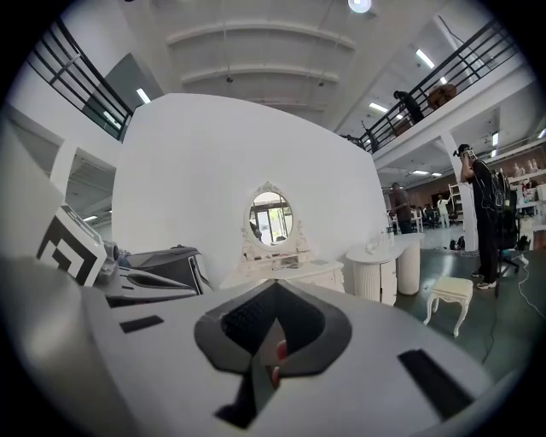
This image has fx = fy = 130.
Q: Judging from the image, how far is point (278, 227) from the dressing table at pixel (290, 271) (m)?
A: 0.49 metres
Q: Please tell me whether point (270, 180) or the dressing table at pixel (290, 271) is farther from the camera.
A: point (270, 180)
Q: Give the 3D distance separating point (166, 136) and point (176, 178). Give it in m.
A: 0.64 metres
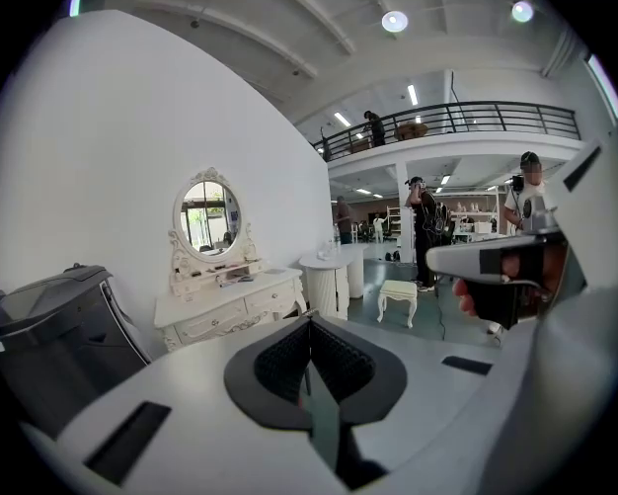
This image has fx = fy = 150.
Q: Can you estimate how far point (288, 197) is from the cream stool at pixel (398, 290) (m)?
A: 1.52 metres
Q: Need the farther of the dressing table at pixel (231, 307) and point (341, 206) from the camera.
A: point (341, 206)
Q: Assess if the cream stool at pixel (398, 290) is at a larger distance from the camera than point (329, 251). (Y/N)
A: N
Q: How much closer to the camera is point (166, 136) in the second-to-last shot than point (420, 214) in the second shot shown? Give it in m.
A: 0.81 metres
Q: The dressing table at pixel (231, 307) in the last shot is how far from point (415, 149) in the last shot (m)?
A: 3.99 metres
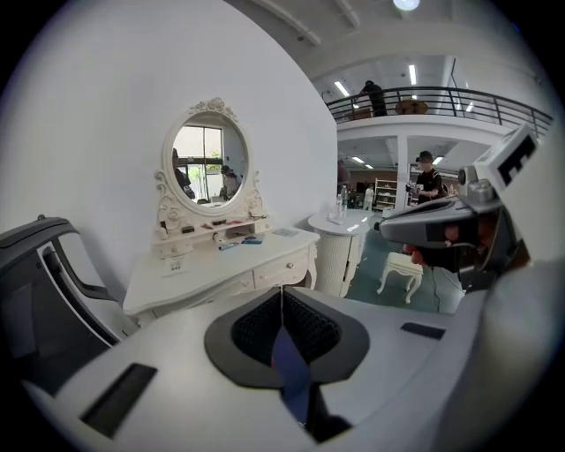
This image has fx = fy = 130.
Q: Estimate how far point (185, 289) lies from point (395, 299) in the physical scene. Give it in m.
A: 1.78 metres
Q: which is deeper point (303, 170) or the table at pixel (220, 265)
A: point (303, 170)
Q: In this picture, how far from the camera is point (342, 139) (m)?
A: 2.84 metres
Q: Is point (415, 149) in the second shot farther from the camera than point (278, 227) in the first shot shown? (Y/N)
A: Y
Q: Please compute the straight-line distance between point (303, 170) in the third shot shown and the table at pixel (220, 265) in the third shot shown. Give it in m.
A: 1.11 metres
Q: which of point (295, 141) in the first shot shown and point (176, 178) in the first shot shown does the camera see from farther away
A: point (295, 141) in the first shot shown
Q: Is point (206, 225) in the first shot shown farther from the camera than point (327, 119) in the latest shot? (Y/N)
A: N
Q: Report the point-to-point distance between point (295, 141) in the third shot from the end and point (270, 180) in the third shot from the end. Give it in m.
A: 0.63 metres
